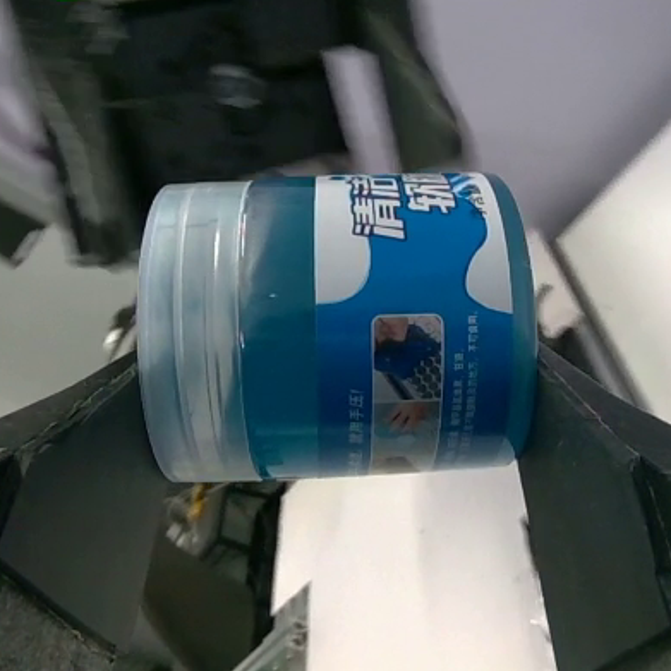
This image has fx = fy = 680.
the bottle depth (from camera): 11.2 centimetres
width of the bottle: 6.8 centimetres
